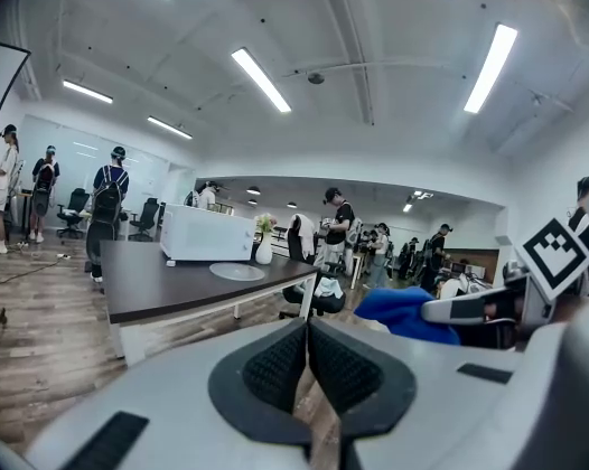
Under 5m from the camera, the surface at column 412, row 143?
a. Yes
b. No
a.
I want to know how far the surface at column 446, row 113 is from the camera.
a. 1.90m
b. 0.63m
c. 1.09m
a.
Estimate, in the real 3D scene, the distance from the surface at column 288, row 180 to the surface at column 446, row 113.
a. 7.02m
b. 3.67m
c. 1.92m
d. 1.00m
b.
quick q: the surface at column 288, row 180 farther from cam than the surface at column 352, row 243?
a. Yes
b. No
a.
Please tell me the depth of the surface at column 295, row 362 as seen from the camera.
a. 0.05m
b. 0.09m
c. 0.18m
b.
the depth at the surface at column 264, row 205?
a. 13.13m
b. 8.41m
c. 3.44m
d. 5.38m
d.
If you measured straight from the surface at column 295, row 362 to the surface at column 412, row 143 with a ruler, what would you get?
a. 3.81m
b. 6.93m
a.
